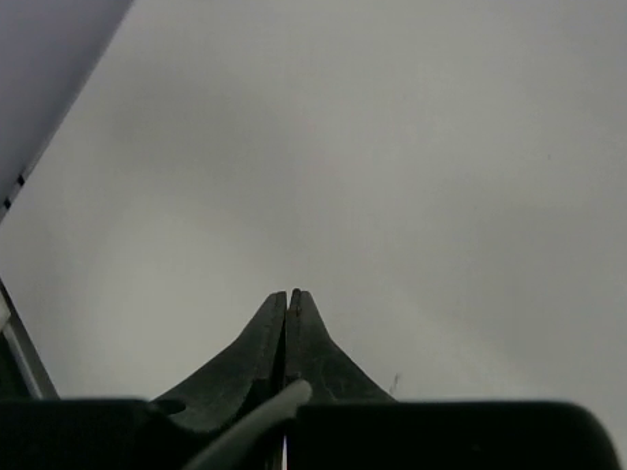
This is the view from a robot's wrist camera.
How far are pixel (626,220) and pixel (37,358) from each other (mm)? 416 millimetres
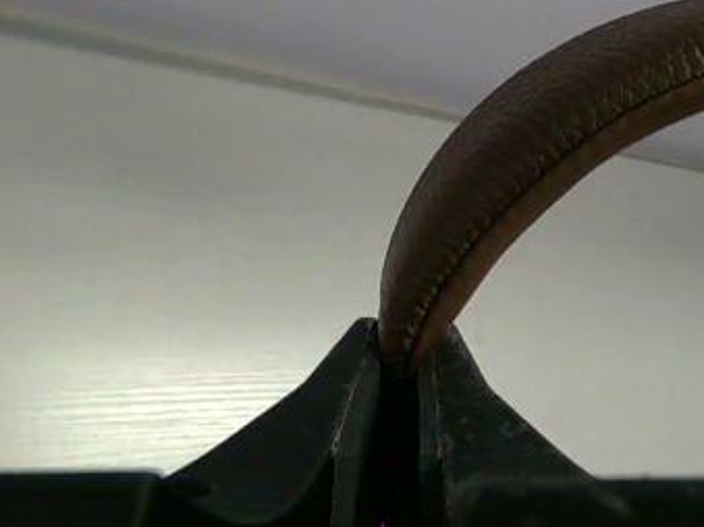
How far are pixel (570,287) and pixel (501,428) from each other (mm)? 626 millimetres
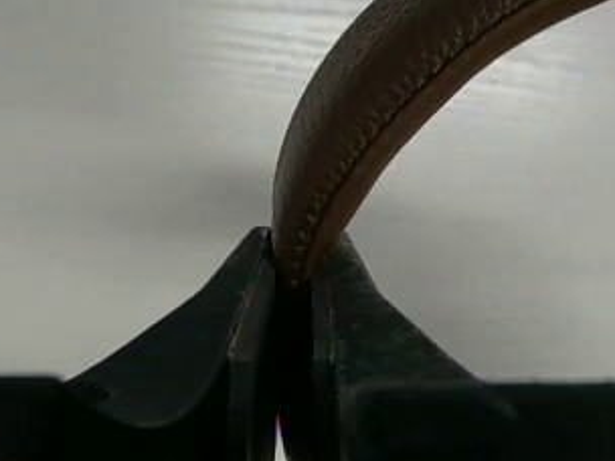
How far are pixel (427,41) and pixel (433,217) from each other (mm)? 224 millimetres
